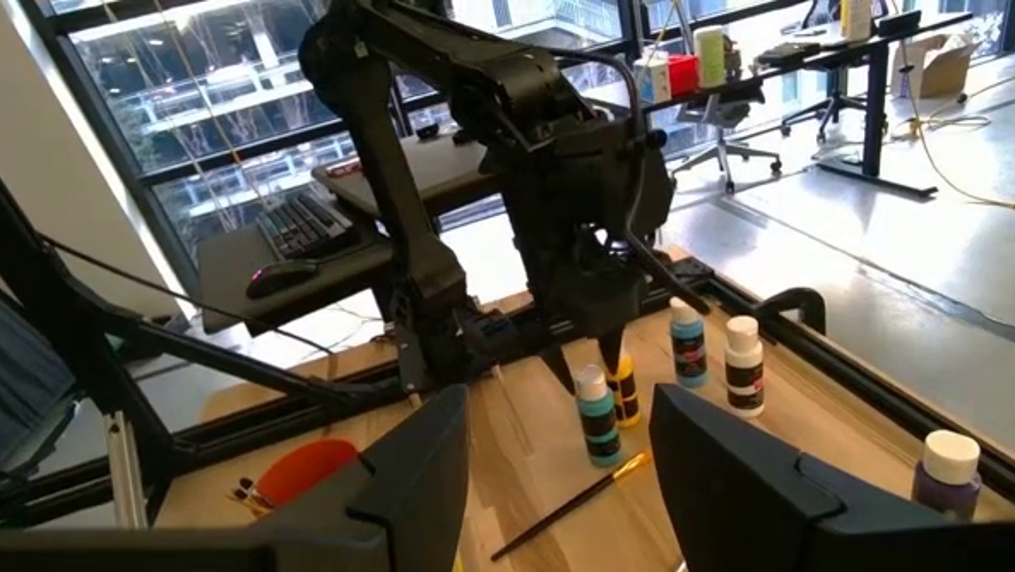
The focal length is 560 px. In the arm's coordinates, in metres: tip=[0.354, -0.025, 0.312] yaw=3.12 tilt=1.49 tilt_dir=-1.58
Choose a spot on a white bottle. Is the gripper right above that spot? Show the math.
White bottle: pixel (741, 327)
Spot straight below the gripper: below the image
Error right in the image ≈ 0.146 m
Error up in the image ≈ 0.357 m
Image right, in the arm's axes = (cos(yaw), sin(yaw)) = (cos(3.12), sin(3.12)) = (-1.000, 0.022)
Image up, in the arm's axes = (-sin(yaw), cos(yaw)) = (-0.022, -1.000)
Move = error right × image right + error up × image up = 0.146 × (-1.000, 0.022) + 0.357 × (-0.022, -1.000) = (-0.154, -0.354) m
Goal = tip + move = (0.354, -0.025) + (-0.154, -0.354) = (0.200, -0.379) m
Distance to move = √((-0.154)² + (-0.354)²) = 0.386 m
Lined up (within 0.02 m)? 0.386 ≥ 0.02, so no
